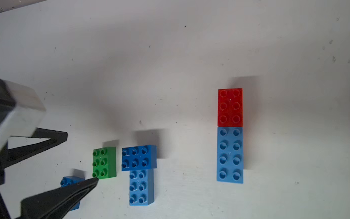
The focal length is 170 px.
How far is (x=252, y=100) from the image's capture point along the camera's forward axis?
24.4 centimetres

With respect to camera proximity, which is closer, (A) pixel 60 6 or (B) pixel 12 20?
(A) pixel 60 6

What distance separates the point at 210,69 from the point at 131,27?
198 mm

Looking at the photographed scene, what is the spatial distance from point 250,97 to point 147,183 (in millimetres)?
194

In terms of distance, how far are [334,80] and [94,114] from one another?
0.399 metres

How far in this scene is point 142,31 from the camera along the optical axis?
13.99 inches

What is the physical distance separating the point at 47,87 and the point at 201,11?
37.7 centimetres

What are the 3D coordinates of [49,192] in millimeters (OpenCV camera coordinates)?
(-118, 74, 167)

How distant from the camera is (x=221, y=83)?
0.882ft

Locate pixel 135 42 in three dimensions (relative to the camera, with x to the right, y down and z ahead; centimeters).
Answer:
(-7.8, -12.6, 35.5)

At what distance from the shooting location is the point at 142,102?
0.314m

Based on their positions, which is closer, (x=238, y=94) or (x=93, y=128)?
(x=238, y=94)

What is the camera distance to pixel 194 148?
26.0cm

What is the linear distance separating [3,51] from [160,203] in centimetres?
60.1

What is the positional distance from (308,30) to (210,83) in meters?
0.160

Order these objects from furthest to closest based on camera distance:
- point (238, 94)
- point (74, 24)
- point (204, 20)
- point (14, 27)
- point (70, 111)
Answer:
point (14, 27) > point (74, 24) > point (70, 111) > point (204, 20) > point (238, 94)

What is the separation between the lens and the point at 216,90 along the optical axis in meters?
0.268

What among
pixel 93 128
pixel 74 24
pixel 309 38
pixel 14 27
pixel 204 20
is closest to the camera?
pixel 309 38

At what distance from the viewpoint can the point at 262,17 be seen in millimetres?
270

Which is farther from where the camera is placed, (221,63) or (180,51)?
(180,51)

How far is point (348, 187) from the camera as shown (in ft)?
0.593

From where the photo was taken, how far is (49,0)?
50.5 cm

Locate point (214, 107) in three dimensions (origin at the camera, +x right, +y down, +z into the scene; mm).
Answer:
(63, -3, 263)
